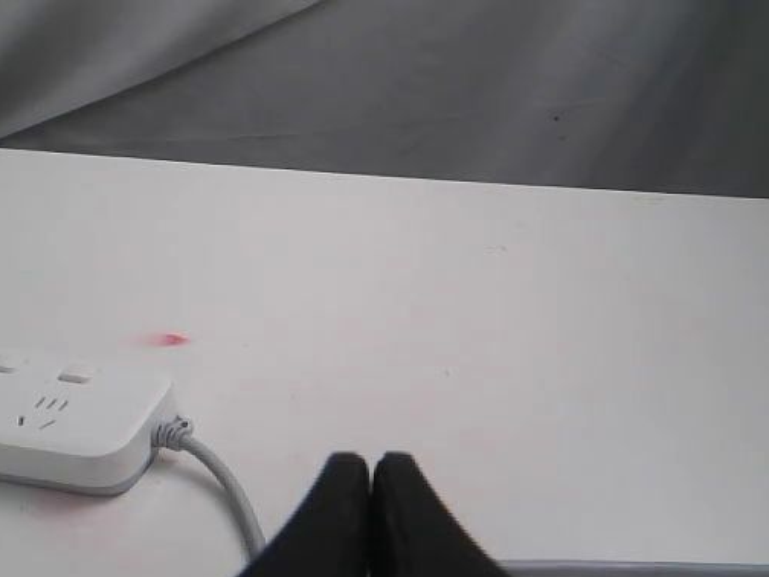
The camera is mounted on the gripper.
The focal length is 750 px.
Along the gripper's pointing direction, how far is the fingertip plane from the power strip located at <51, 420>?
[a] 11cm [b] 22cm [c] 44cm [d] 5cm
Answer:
b
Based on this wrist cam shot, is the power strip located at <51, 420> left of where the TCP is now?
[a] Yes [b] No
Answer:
a
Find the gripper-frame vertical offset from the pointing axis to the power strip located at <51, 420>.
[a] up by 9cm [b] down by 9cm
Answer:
b
